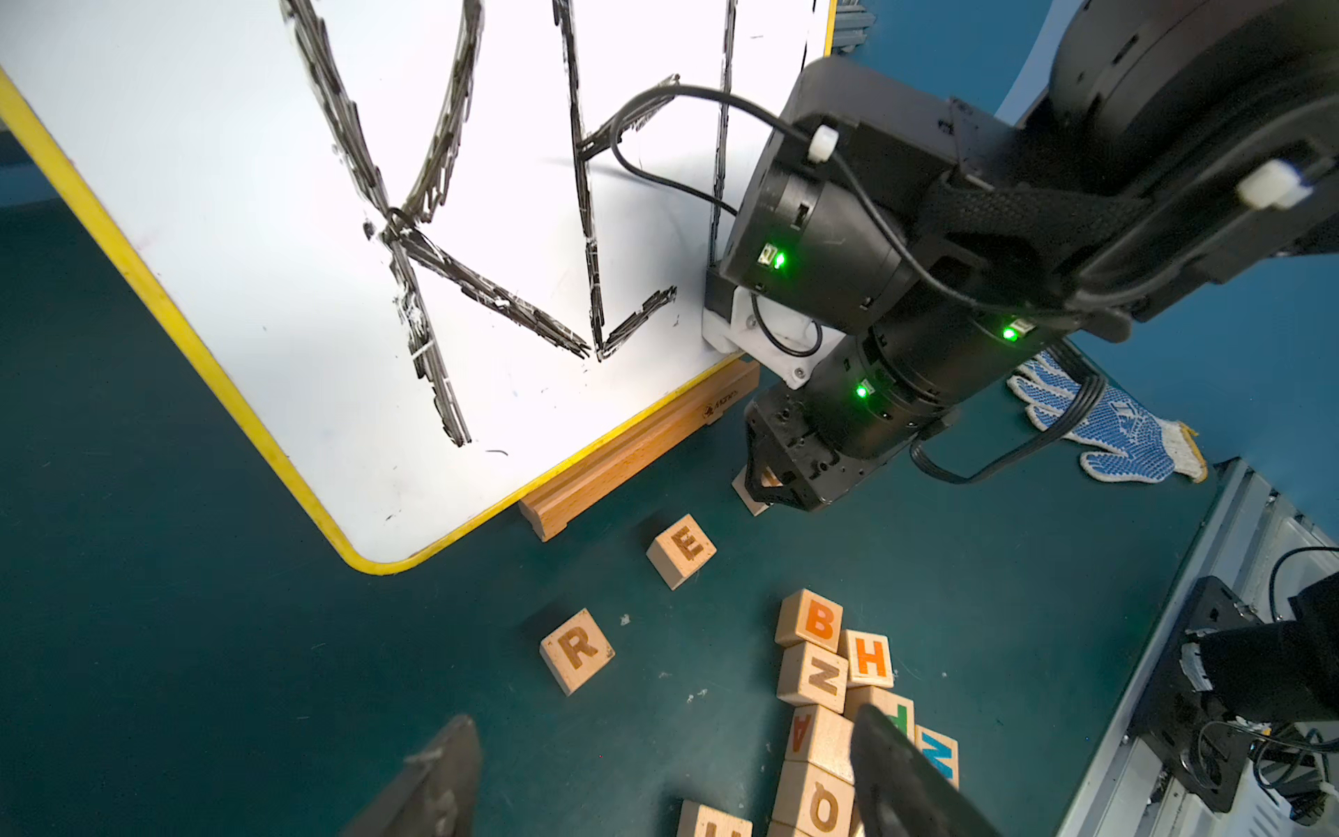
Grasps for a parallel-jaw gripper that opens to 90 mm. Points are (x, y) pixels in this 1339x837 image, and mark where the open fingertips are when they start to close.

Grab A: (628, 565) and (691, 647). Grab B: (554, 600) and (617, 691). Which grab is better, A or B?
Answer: B

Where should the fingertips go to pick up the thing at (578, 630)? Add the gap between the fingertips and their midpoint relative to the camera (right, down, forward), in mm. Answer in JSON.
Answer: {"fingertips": [[534, 688], [610, 622]], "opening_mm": 52, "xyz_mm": [-50, 112, 267]}

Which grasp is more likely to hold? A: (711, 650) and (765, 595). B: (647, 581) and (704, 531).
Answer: B

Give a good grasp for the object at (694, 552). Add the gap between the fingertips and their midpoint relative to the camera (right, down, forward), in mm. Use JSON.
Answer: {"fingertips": [[638, 515], [716, 598]], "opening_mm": 71, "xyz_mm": [10, 69, 307]}

